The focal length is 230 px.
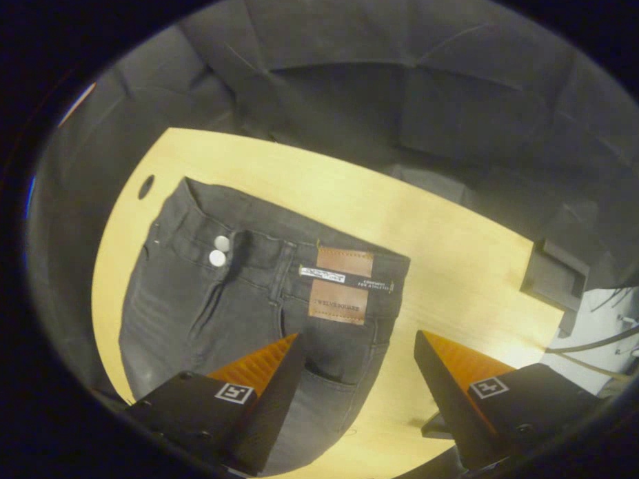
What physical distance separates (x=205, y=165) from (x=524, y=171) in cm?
78.5

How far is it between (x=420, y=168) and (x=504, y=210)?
15.22 inches

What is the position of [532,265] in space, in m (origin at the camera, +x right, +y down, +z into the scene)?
(0.167, 0.022, 0.114)

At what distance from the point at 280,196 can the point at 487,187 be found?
765 mm

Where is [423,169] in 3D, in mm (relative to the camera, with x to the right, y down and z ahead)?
(384, -306, 733)

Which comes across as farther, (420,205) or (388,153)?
(388,153)

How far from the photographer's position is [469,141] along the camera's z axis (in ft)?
1.481

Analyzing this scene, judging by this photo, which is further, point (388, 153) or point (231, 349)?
point (388, 153)

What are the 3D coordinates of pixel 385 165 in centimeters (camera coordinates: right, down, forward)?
(24.5, -32.8, 77.9)

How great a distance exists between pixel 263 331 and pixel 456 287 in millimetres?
153

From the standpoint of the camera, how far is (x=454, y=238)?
144 millimetres

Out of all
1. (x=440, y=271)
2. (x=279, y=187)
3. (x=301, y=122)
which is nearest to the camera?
(x=440, y=271)

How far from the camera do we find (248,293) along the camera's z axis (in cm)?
17.2

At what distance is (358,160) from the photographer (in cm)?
77.9

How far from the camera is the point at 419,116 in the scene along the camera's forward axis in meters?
0.449

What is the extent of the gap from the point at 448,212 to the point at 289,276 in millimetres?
136

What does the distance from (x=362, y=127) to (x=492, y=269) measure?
615 mm

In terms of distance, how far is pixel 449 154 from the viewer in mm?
556

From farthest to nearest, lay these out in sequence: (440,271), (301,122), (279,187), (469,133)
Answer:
(301,122)
(469,133)
(279,187)
(440,271)

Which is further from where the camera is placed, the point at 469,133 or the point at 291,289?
the point at 469,133

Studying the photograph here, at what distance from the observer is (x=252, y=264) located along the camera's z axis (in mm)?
177

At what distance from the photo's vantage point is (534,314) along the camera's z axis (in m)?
0.105

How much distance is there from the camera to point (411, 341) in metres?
0.135
